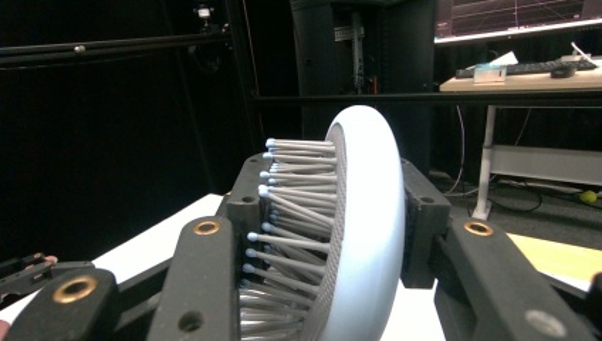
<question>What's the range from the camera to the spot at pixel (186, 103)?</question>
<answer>roughly 1392 mm</answer>
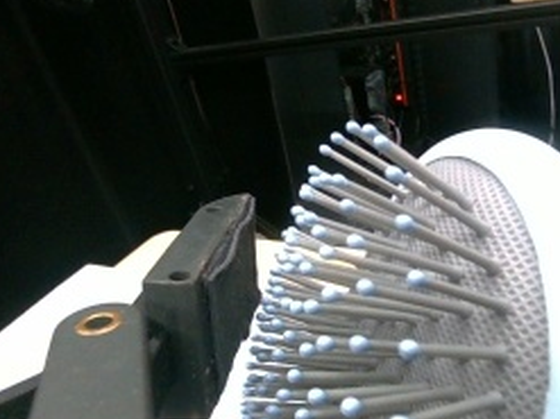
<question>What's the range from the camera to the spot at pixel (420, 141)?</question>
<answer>roughly 1914 mm</answer>
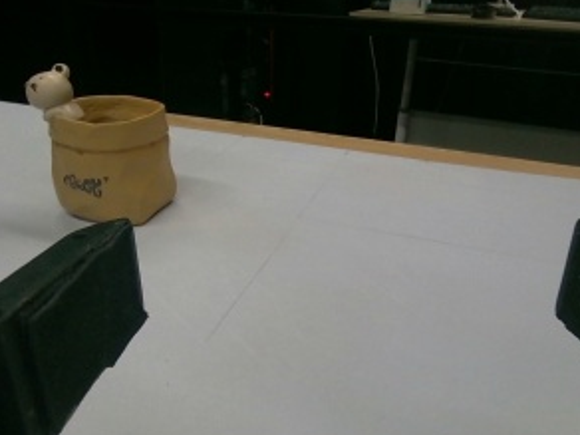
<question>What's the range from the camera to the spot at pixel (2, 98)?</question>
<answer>roughly 1373 mm</answer>
